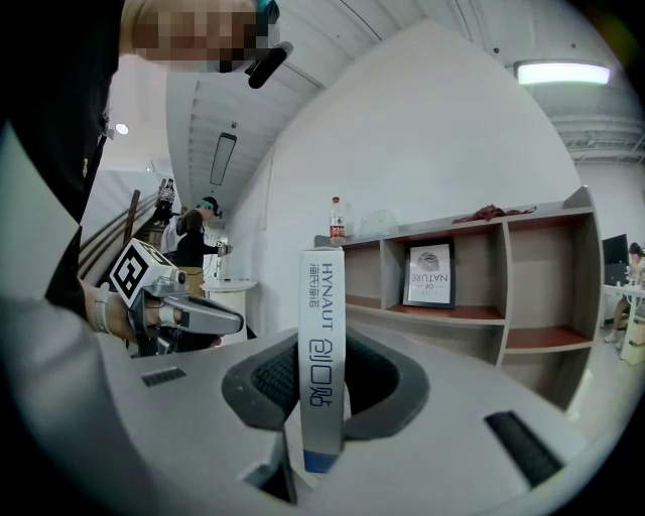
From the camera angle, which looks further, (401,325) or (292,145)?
(292,145)

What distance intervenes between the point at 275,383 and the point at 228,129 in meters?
2.600

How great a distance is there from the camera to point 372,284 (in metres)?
0.586

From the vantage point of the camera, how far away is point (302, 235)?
0.992 metres

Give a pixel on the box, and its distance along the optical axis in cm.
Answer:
(324,342), 7.5 cm

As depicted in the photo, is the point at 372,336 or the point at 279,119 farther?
the point at 279,119

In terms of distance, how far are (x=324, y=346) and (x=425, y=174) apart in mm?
616

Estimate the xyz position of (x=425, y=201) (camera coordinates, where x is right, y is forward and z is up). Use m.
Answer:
(0.345, 0.454, 0.180)

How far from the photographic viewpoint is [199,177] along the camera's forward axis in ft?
7.808

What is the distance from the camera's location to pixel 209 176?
2.415 m

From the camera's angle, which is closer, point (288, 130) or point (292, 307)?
point (292, 307)

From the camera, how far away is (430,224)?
0.438 meters

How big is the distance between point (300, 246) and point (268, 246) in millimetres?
575

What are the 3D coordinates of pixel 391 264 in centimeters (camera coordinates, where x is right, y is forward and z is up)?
(20.4, 44.7, -3.5)

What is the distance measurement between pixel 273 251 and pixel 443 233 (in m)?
1.256

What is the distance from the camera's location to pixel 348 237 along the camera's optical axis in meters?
0.704

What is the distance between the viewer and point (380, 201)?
1.929 feet

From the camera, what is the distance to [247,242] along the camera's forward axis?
207.3cm
